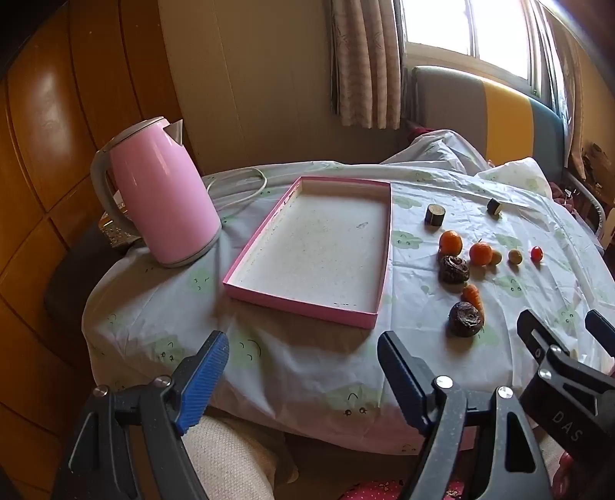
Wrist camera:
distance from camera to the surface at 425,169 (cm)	49.0
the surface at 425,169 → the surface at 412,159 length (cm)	33.9
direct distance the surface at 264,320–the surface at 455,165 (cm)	76.1
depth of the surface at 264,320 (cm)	27.2
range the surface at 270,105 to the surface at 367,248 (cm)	129.5
